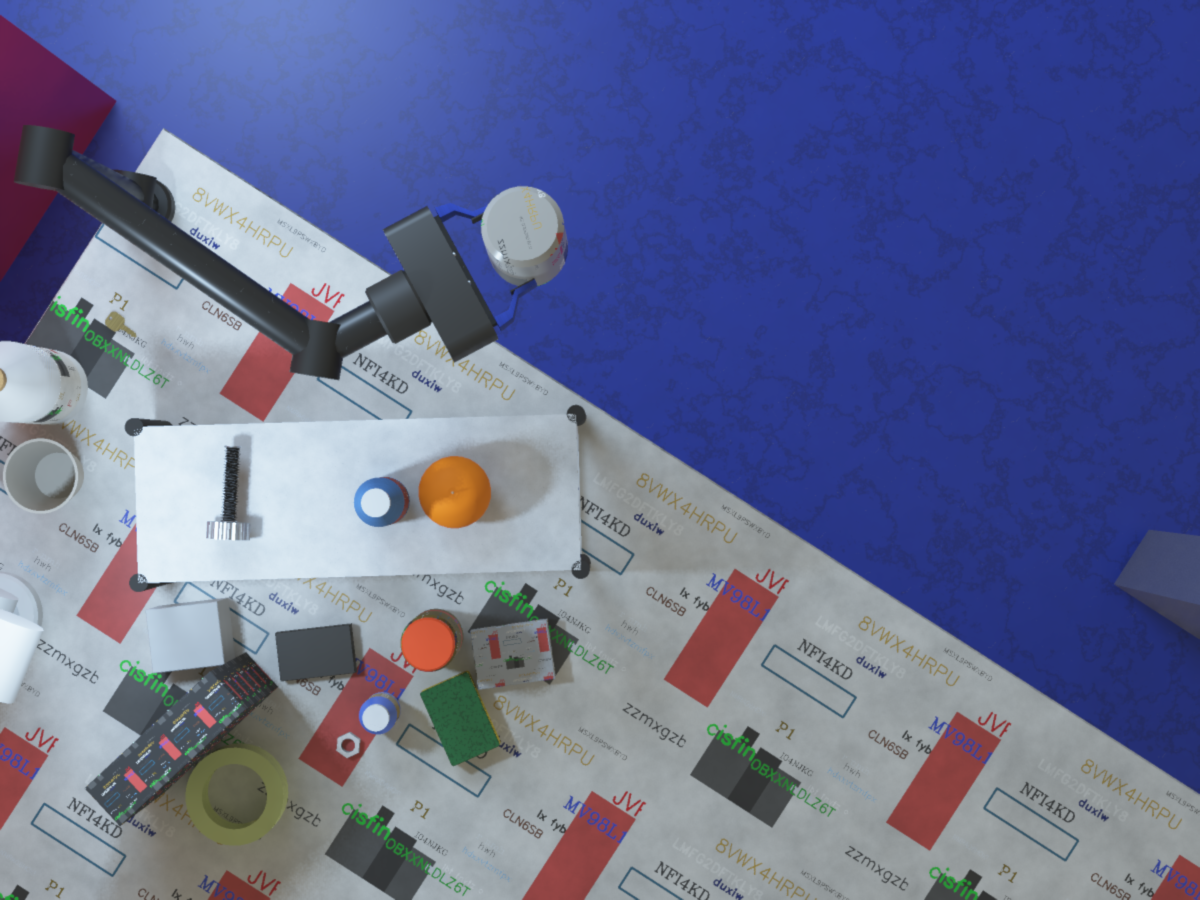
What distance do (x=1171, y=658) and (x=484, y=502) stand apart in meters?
1.512

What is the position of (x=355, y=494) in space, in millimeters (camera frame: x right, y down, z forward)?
(-261, 47, 2818)

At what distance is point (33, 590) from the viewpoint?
3.105 meters

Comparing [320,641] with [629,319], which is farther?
[629,319]

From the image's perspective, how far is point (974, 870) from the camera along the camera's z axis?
311.5 centimetres

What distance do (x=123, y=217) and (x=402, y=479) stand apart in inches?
17.92

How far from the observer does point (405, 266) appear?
272.6 centimetres

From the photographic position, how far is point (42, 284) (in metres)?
3.978

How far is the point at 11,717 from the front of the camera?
10.228 feet

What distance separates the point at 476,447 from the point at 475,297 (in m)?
0.246

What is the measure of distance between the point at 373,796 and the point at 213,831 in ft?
0.627

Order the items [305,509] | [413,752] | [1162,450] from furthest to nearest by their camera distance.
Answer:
[1162,450], [413,752], [305,509]

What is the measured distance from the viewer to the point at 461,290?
2.720 metres

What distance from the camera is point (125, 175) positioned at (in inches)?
117.48

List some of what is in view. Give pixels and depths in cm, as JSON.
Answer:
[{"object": "nut", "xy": [341, 748], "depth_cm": 310.3}, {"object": "cup", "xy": [42, 476], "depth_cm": 311.5}]

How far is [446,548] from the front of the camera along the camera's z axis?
2.910 meters

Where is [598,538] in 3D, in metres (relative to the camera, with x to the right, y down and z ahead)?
(-0.002, 0.104, 3.118)
